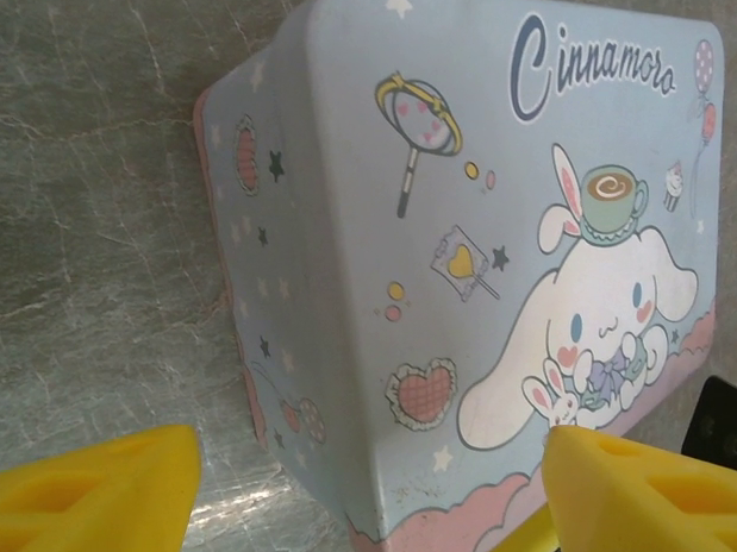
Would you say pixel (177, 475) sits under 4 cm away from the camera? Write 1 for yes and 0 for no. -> 0
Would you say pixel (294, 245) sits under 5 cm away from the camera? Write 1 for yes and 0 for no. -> 0
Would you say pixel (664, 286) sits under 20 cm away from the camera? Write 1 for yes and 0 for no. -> 1
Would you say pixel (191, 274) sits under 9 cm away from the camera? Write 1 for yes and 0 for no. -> 0
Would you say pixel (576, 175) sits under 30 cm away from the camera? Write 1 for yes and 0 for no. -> 1
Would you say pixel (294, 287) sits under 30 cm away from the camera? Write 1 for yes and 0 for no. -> 1
